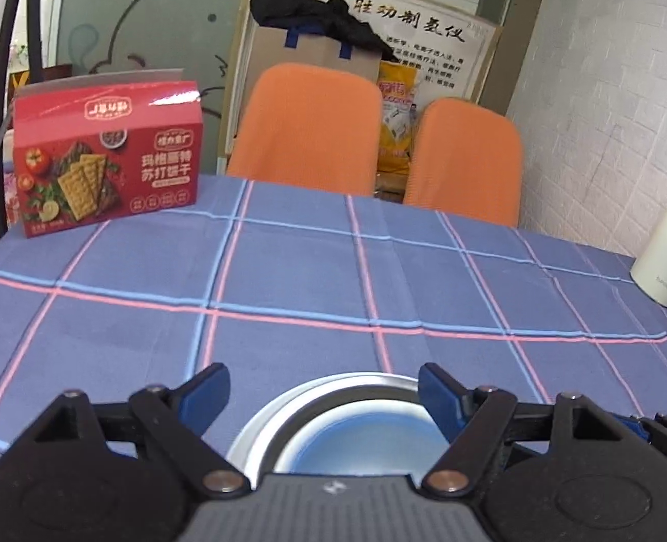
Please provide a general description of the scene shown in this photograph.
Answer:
The photograph shows an indoor table covered with a checked cloth, with a packaged food item on the far left and round dishware near the front. Two chairs stand behind the table, with assorted items and a poster with Chinese writing beyond them. The dark jaws of a gripper are visible along the bottom edge.
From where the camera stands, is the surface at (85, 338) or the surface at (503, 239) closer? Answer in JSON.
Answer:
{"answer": "surface at (85, 338)"}
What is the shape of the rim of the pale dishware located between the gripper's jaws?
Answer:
The visible part of the rim is rounded, as in a circle.
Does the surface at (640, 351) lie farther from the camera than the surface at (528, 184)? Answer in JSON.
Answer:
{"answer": false}
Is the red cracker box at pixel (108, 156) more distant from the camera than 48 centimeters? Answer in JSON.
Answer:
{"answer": false}
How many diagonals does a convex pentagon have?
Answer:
A convex pentagon has five diagonals.
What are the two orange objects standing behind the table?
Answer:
Chairs.
